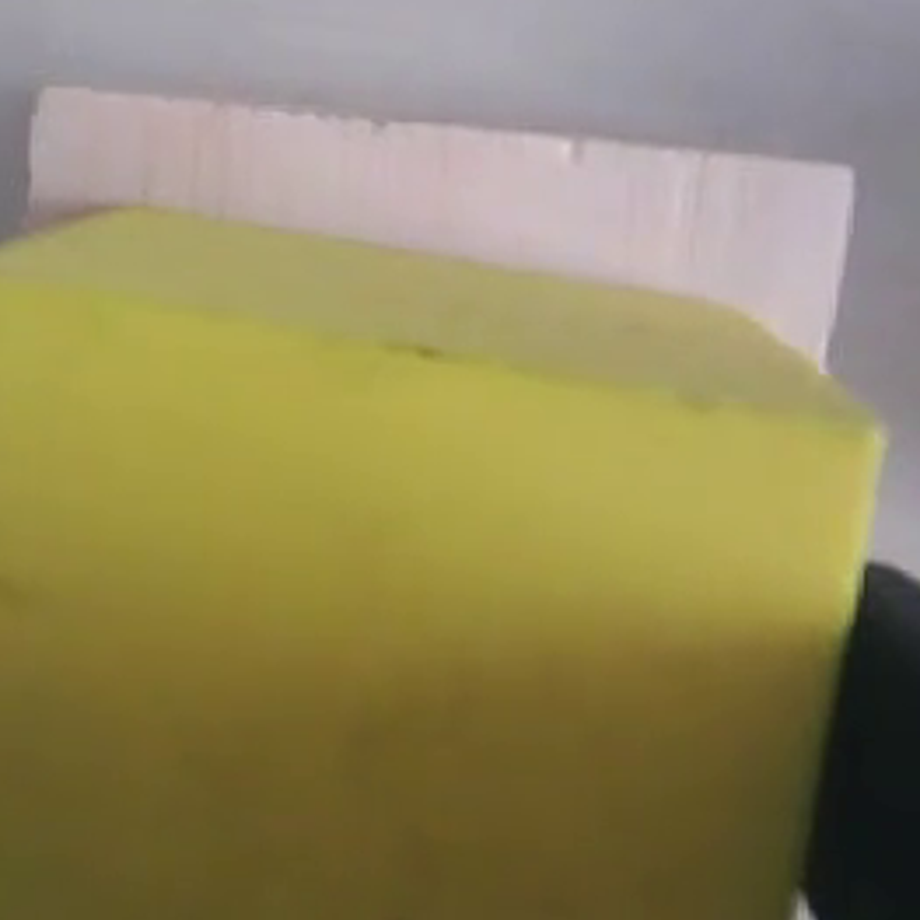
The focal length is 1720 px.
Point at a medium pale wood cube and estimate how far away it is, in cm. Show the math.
Location: (743, 236)
Endpoints: (37, 119), (846, 267)
Size in the image = √((846 - 37)² + (267 - 119)²) = 822 px
Actual size ≈ 7.9 cm
Depth = focal length · actual size / size in the image = 1720 · 7.9 / 822 = 16.5 cm
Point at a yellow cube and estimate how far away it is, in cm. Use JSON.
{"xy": [379, 606], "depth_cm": 10.9}
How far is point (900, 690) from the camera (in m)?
0.10
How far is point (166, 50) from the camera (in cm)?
25.0
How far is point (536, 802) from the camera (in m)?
0.11
